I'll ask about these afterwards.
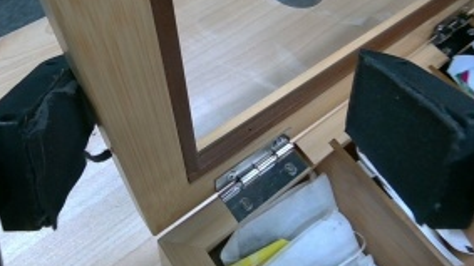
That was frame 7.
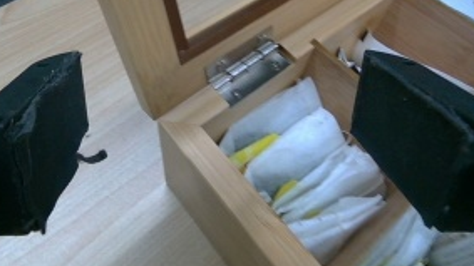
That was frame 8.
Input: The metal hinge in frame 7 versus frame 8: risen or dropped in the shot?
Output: Dropped
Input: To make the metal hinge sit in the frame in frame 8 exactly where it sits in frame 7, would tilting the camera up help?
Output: Yes
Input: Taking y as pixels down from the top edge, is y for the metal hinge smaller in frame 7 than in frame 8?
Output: No
